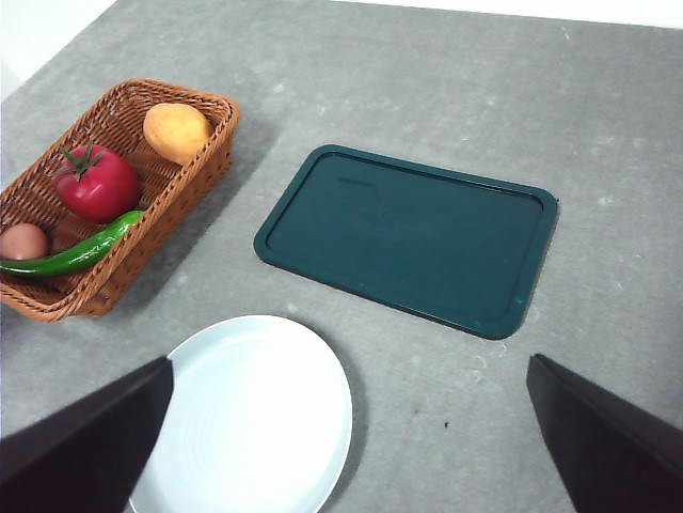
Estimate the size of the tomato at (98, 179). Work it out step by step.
Real size ≈ 7.8 cm
Edge pixels: (83, 218), (110, 150)
Apparent size = √((110 - 83)² + (218 - 150)²) = 73 px
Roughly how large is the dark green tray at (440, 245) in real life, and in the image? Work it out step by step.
Real size ≈ 26.5 cm
Edge pixels: (287, 189), (538, 271)
Apparent size = √((538 - 287)² + (271 - 189)²) = 264 px
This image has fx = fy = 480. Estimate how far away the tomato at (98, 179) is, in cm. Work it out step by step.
Depth = focal length × real size / apparent size = 480 × 7.8 / 73 = 51.3 cm
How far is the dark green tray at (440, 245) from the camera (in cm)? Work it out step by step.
Depth = focal length × real size / apparent size = 480 × 26.5 / 264 = 48.2 cm
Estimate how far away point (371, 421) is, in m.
0.38
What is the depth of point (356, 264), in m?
0.45
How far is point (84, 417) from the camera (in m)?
0.09
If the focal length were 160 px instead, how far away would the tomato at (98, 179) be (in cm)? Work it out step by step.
Depth = focal length × real size / apparent size = 160 × 7.8 / 73 = 17.1 cm
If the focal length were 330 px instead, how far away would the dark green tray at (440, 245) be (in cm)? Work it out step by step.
Depth = focal length × real size / apparent size = 330 × 26.5 / 264 = 33.1 cm
